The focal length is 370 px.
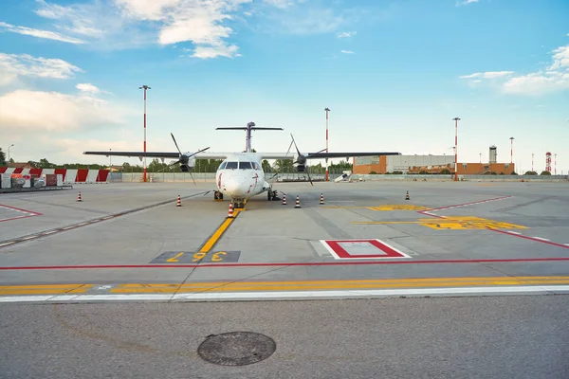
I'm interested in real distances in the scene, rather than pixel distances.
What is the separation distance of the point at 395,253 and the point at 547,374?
16.0ft

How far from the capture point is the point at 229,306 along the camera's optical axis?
4668 millimetres

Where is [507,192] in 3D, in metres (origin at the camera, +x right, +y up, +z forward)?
(19.53, -0.29, 32.00)

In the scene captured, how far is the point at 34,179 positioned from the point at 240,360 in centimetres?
4080

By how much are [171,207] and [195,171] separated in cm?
5897

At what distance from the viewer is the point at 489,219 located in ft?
45.6

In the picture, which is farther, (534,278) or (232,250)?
(232,250)

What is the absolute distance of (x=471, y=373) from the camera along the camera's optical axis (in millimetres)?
3061

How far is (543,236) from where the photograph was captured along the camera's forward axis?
993cm

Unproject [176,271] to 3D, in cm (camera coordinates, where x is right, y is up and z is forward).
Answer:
(-190, -145, 646)

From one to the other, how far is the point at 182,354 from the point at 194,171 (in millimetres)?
74380

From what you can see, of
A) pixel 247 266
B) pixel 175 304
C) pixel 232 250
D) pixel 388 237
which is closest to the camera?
pixel 175 304

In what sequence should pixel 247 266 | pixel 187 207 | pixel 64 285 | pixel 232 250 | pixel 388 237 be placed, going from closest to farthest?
pixel 64 285 → pixel 247 266 → pixel 232 250 → pixel 388 237 → pixel 187 207

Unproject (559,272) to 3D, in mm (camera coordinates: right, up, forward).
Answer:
(4681, -1410, 6219)

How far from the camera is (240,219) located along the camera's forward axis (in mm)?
14016

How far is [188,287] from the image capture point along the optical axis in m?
5.50

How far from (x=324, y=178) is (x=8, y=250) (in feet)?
229

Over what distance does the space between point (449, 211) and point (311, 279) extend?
1291cm

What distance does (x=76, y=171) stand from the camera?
5644cm

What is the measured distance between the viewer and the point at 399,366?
3189 mm

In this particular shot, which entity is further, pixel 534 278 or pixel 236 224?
pixel 236 224

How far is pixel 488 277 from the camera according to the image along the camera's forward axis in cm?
598

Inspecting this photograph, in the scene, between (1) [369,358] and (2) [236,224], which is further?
(2) [236,224]
